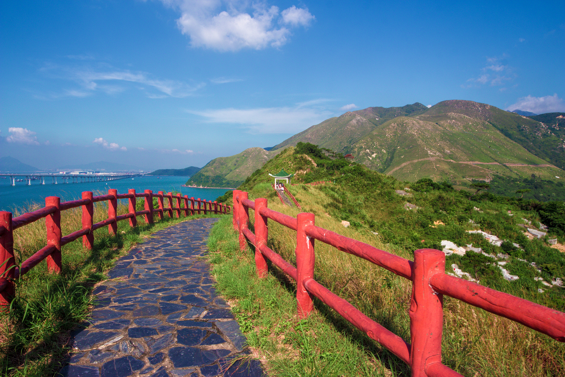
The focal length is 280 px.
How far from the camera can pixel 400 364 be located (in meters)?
2.16

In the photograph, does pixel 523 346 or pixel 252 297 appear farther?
pixel 252 297

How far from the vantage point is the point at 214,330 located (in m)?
2.95

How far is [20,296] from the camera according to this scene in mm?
2973

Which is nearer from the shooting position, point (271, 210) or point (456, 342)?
point (456, 342)

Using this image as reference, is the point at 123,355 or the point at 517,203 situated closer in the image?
the point at 123,355

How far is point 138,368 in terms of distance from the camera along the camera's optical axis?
91.4 inches

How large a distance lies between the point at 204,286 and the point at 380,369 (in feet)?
9.08

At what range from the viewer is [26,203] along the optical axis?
27.9 ft

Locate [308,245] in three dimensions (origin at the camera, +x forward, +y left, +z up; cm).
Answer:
(281, -26, -57)

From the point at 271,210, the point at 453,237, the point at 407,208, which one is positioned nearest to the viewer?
the point at 271,210

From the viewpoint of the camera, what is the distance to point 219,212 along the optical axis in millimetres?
21781

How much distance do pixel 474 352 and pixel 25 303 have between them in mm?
4208

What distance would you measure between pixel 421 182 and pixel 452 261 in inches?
878

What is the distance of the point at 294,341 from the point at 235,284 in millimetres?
1395

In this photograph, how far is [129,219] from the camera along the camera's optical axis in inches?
317

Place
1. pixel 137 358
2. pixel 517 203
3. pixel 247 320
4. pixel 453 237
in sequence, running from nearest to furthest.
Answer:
pixel 137 358, pixel 247 320, pixel 453 237, pixel 517 203

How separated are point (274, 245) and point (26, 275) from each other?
11.4 ft

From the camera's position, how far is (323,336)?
8.19 ft

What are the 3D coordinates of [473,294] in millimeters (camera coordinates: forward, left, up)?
(1291, -870, -481)

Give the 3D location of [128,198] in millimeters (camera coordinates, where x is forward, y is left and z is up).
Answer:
(7543, 4083, -264)

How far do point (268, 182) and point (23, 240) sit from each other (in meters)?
30.8

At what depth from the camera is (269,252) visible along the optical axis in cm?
369
